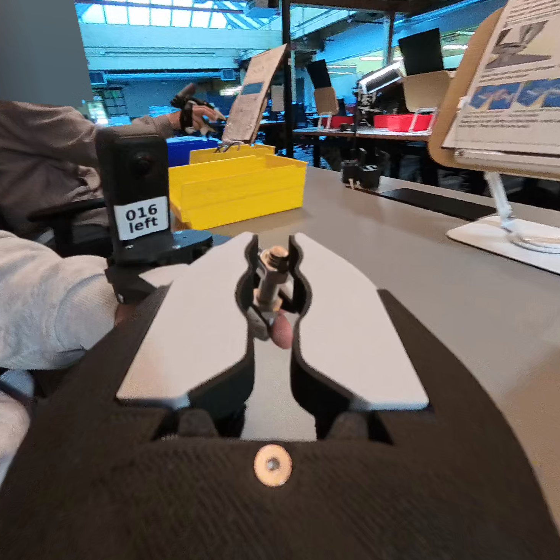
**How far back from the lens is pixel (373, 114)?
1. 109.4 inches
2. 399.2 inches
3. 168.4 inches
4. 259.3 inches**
1. 109.4 inches

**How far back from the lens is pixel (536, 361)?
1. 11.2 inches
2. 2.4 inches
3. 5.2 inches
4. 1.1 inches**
1. 11.2 inches

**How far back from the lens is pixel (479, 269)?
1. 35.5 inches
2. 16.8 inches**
2. 16.8 inches

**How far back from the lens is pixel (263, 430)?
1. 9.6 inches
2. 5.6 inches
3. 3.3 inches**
1. 9.6 inches

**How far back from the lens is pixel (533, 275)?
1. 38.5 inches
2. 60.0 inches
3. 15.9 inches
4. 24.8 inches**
3. 15.9 inches

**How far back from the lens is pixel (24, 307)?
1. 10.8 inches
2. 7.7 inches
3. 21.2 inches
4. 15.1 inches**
1. 10.8 inches

